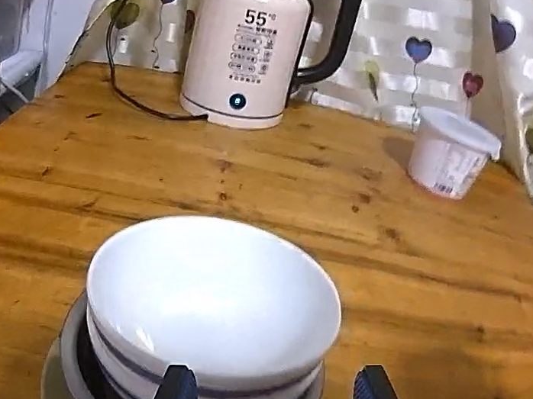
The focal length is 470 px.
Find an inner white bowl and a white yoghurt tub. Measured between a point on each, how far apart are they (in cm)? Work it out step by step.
Inner white bowl: pixel (225, 300), depth ≈ 23.8 cm
White yoghurt tub: pixel (454, 148), depth ≈ 53.5 cm
Gap in the image plane ≈ 29.4 cm
Depth gap = 53.5 - 23.8 = 29.7 cm
Straight-line distance = √(gap in the image plane² + depth gap²) = √(29.4² + 29.7²) = 41.8 cm
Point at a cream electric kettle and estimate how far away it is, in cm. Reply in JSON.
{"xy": [255, 11], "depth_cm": 49.9}
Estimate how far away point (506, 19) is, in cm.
61.0
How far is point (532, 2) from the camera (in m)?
0.575
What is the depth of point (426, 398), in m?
0.313
